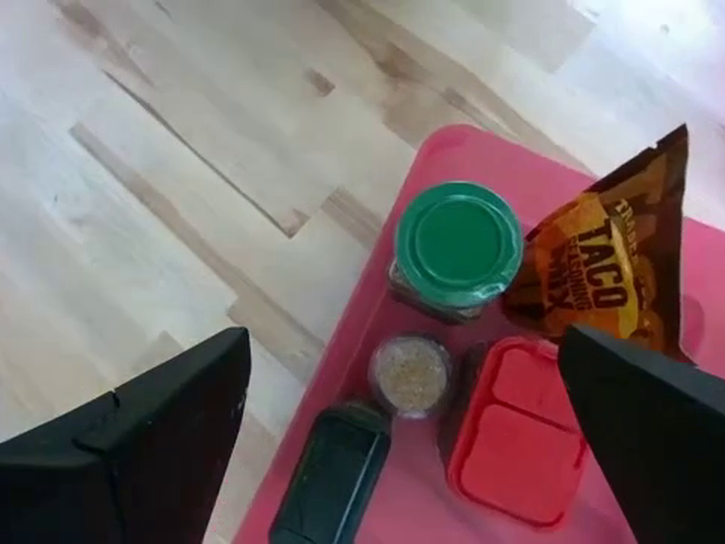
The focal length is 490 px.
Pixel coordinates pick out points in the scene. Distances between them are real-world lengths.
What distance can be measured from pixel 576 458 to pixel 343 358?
0.129 m

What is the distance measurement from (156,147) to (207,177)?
3.9 cm

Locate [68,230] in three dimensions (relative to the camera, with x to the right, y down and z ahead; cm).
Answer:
(-17.8, -2.5, 29.9)

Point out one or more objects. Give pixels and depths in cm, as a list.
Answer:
- green-lidded jar (456, 245): 17.1 cm
- taco packet (607, 257): 19.3 cm

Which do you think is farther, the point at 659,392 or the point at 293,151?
the point at 293,151

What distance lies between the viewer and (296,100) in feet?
0.983

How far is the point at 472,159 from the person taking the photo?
0.285 metres

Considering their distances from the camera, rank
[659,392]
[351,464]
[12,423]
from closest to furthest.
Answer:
[659,392], [351,464], [12,423]

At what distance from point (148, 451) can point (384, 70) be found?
0.908ft

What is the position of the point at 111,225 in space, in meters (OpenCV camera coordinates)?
(-0.151, -0.028, 0.297)

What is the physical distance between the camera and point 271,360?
0.277 metres

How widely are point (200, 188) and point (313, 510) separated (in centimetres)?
19.5

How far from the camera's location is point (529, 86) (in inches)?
11.37

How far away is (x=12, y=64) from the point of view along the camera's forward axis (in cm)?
32.0

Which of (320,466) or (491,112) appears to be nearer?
(320,466)

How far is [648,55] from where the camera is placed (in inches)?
11.25

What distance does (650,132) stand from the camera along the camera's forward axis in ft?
0.915

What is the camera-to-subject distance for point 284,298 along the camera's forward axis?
0.282m
